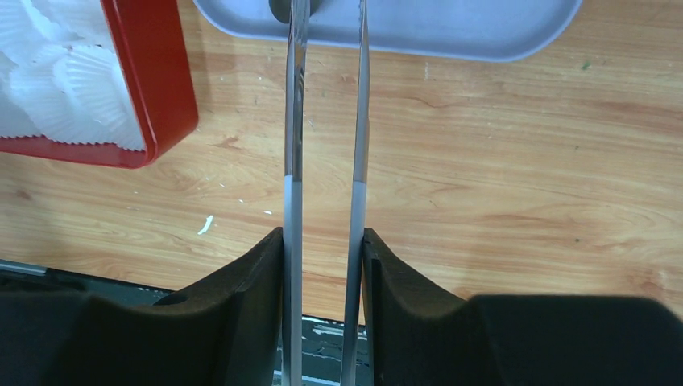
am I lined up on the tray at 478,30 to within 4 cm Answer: No
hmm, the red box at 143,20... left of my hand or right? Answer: Left.
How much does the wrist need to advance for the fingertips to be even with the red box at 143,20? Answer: About 12.5 cm along the axis.
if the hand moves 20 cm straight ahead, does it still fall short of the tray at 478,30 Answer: No
